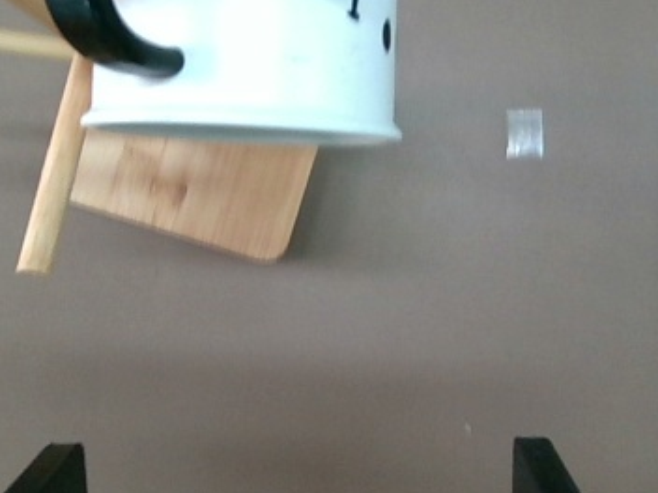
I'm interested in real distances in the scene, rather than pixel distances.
* **direct distance pixel (281, 127)–pixel (270, 150):** 273 mm
* **pixel (559, 77) camera distance:** 463 mm
* **sensor-to-pixel (464, 337) distance:** 465 mm
